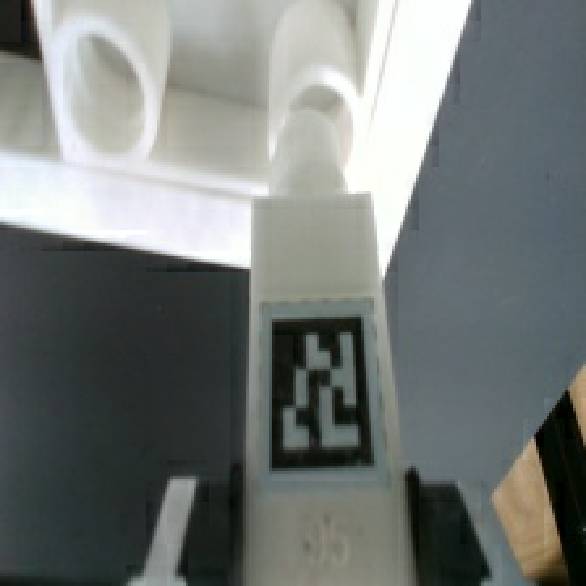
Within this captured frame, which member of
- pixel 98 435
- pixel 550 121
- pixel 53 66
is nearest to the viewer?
pixel 53 66

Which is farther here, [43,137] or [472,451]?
[472,451]

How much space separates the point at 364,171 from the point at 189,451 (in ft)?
0.617

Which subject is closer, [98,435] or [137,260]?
[137,260]

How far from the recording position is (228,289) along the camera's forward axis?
0.696ft

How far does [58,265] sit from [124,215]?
0.240 ft

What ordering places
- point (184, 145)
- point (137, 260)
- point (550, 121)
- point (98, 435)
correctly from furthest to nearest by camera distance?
point (98, 435) > point (137, 260) > point (550, 121) > point (184, 145)

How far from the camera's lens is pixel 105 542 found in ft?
1.124

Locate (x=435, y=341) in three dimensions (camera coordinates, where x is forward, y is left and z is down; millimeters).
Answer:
(238, -80, 17)

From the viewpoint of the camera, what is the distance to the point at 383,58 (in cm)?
12.7

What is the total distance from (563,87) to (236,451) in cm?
21.8

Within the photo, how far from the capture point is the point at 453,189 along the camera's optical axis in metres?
0.189

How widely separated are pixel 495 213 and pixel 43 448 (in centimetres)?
28.4

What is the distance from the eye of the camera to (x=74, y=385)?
0.800ft

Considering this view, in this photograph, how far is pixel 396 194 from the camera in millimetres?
150

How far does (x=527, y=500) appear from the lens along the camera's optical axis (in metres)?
1.724

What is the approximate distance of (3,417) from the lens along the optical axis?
10.06 inches

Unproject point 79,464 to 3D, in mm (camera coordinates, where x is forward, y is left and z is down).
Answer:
(284, 149, 68)

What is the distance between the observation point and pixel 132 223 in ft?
0.497

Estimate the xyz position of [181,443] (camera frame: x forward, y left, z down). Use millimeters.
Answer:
(277, 77, 58)

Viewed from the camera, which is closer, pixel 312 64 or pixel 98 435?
pixel 312 64

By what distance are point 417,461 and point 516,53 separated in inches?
7.27

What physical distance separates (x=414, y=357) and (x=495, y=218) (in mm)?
67
